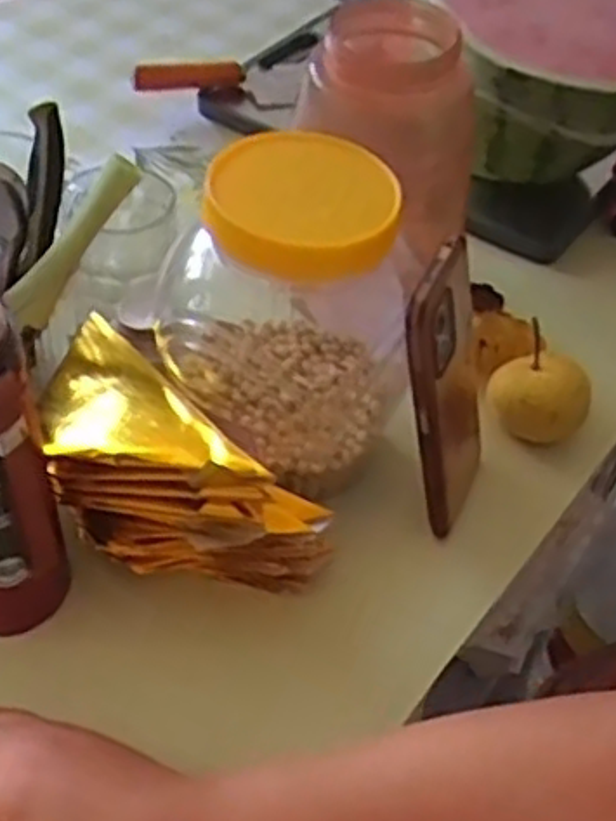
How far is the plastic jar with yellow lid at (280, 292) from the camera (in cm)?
55.0
